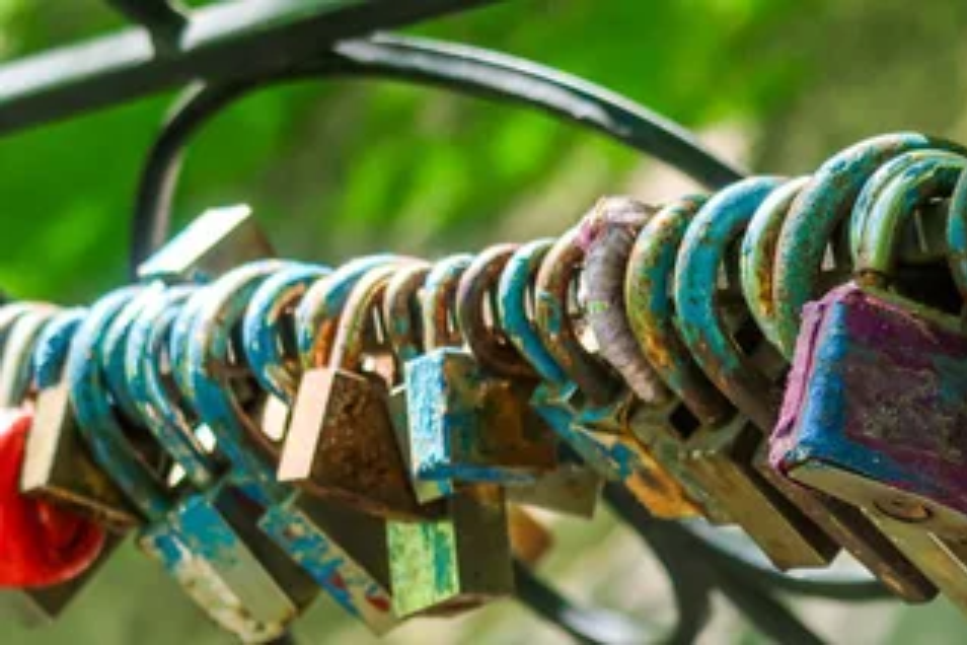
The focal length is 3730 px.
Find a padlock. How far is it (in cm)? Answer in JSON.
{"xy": [767, 366], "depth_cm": 71.5}
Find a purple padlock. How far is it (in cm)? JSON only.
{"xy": [922, 418], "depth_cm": 63.3}
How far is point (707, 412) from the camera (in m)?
0.720
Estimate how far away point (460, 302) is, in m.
0.769
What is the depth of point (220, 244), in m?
0.948
